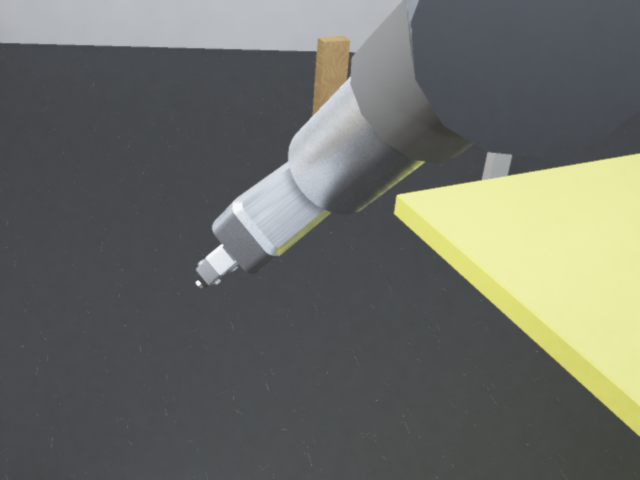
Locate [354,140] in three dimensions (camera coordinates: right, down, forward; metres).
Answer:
(0.016, -0.046, 0.326)

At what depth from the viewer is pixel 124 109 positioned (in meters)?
2.666

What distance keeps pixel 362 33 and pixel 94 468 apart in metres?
2.727

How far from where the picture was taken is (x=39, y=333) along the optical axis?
1.532 m

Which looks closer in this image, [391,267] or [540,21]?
[540,21]

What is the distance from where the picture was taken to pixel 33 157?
2.264 meters

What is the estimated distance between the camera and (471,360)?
61.23 inches

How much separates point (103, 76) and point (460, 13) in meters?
2.960

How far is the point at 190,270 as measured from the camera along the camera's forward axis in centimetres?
177.8

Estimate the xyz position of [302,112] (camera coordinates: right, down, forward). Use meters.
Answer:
(-0.069, -0.502, 2.768)

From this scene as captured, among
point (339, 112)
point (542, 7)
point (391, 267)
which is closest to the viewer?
point (542, 7)

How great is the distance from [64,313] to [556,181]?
3.710 feet

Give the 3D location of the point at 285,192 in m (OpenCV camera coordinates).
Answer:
(-0.018, -0.025, 0.365)

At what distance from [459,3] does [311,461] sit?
1.159 metres

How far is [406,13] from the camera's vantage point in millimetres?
281

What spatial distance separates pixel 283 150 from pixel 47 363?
4.014ft

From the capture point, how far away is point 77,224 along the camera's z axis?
76.00 inches

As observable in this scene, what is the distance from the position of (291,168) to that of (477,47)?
151mm

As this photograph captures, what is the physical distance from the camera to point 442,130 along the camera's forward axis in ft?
0.959

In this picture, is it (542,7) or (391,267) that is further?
(391,267)

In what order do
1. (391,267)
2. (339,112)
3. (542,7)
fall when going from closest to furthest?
(542,7), (339,112), (391,267)

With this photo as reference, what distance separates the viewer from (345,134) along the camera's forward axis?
1.077 ft
